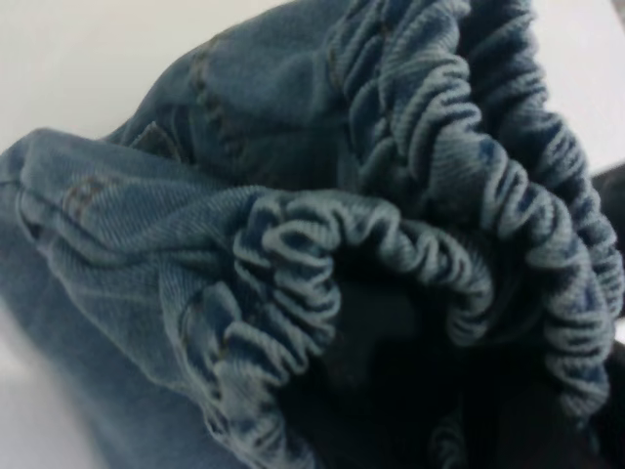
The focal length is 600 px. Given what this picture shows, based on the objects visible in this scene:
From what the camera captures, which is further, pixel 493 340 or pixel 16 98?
pixel 16 98

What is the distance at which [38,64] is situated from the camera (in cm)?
34.5

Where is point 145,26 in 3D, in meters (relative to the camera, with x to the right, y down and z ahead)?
(-0.111, -0.137, 0.385)

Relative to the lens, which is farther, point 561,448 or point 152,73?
point 152,73

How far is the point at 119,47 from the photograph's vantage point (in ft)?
1.22

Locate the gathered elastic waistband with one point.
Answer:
(509, 196)

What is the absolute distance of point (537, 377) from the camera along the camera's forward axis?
104mm

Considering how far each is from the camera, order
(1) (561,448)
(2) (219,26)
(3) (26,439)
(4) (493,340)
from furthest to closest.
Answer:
(2) (219,26), (3) (26,439), (4) (493,340), (1) (561,448)

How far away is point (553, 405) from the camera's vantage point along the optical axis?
0.10 meters

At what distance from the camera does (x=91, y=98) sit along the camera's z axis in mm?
354

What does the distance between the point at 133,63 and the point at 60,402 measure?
0.669 feet

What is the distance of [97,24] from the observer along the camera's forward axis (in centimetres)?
36.9

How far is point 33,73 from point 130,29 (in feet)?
0.22

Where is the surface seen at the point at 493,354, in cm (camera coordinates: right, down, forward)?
(3.3, 2.1, 11.4)

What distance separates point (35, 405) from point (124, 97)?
0.597 ft

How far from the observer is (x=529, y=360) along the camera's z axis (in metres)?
0.11

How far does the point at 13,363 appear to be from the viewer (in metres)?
0.30
